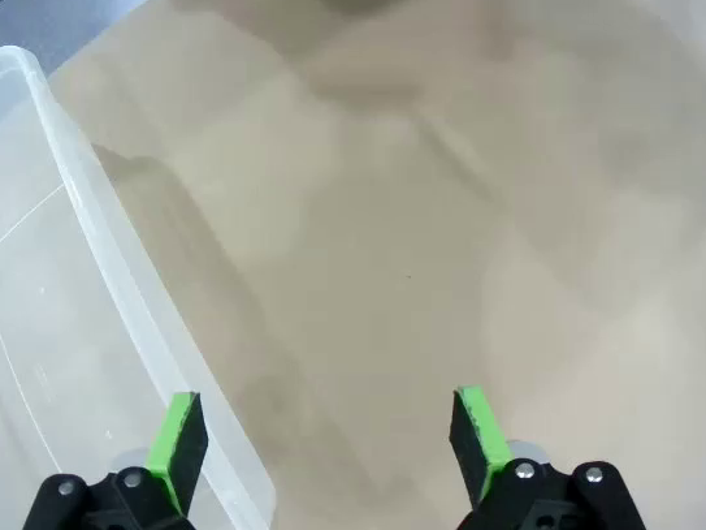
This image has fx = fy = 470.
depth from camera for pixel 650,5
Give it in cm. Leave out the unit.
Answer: 28.3
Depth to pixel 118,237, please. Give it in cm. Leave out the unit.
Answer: 26.7
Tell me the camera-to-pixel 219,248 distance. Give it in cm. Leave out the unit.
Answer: 27.2
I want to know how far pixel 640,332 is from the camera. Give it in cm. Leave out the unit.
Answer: 24.8
